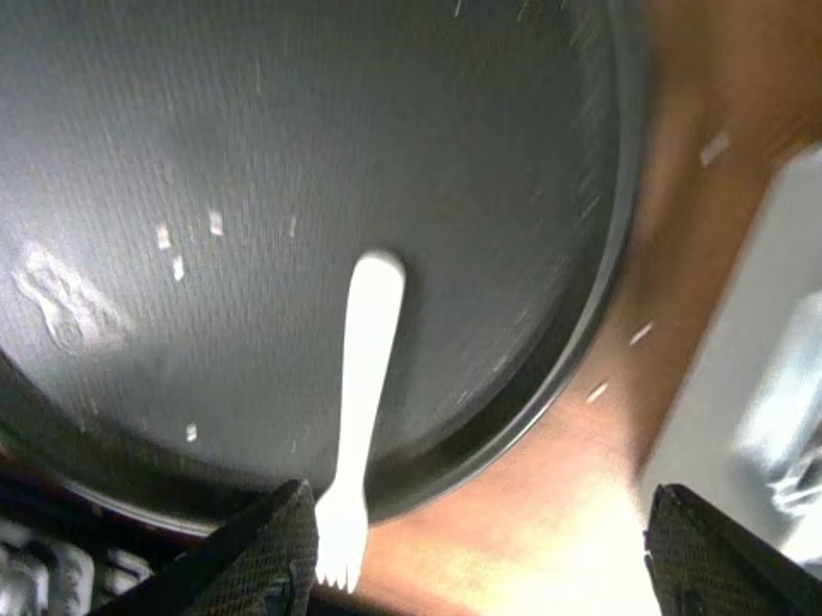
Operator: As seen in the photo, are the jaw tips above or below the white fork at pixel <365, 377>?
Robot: below
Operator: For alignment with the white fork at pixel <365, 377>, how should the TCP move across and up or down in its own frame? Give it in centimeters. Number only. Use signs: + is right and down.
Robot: -5.0, 5.4
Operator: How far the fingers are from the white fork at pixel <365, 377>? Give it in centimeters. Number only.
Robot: 15.0
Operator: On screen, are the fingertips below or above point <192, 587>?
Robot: above
